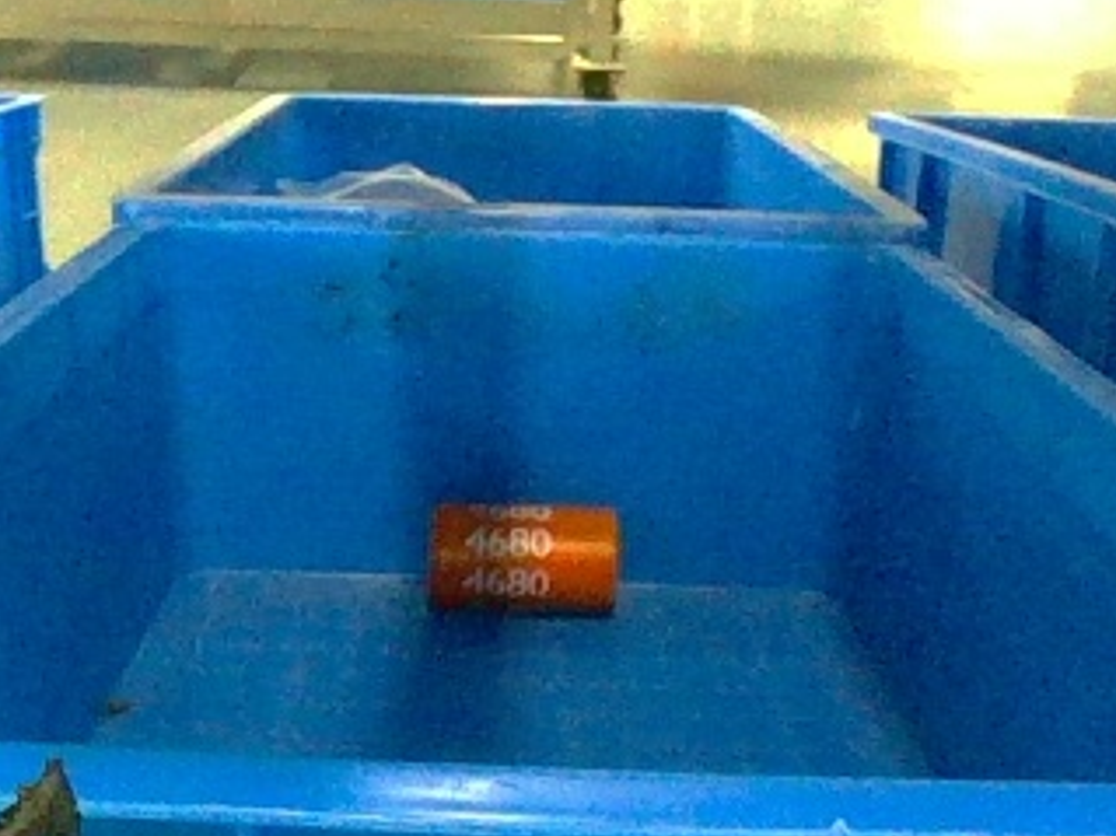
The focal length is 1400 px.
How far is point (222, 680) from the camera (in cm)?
53.6
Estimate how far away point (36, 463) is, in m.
0.427
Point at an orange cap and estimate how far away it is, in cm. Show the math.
Position in the image: (526, 557)
Edges: (432, 557), (617, 557)
Apparent size = 617 - 432 = 185 px
Real size: about 7.6 cm
Distance = focal length * real size / apparent size = 1400 * 7.6 / 185 = 57.5 cm
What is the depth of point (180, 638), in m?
0.565
